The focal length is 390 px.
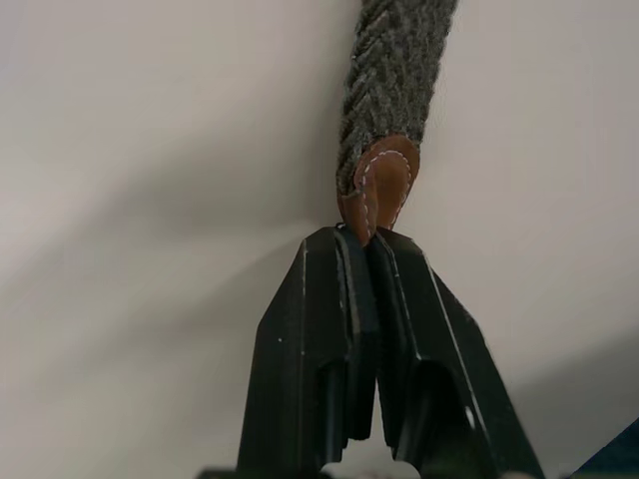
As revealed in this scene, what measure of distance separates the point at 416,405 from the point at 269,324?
0.027 meters

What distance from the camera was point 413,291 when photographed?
68 millimetres

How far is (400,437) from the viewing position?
0.216ft

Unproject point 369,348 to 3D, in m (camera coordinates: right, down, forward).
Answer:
(0.008, 0.018, 0.063)

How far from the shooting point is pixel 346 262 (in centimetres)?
7.4

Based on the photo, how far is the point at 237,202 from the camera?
0.108 m

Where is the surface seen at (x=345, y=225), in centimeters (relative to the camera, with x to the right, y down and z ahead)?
(0.6, -0.3, 8.7)

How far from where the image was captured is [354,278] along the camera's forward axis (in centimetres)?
7.0

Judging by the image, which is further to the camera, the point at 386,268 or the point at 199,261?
the point at 199,261

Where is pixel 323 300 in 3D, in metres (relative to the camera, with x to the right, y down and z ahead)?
(0.001, 0.010, 0.066)

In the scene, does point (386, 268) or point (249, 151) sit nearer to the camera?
point (386, 268)

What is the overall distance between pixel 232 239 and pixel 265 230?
0.40 inches

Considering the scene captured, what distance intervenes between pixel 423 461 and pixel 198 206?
0.265ft

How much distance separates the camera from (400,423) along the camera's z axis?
0.212 ft

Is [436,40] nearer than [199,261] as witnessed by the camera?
Yes

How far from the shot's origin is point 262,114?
0.099 metres

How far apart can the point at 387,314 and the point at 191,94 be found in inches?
2.77

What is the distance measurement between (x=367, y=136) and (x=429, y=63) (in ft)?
0.073

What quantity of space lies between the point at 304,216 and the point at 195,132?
3.6 centimetres

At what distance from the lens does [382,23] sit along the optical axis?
0.257 feet

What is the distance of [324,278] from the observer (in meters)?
0.070
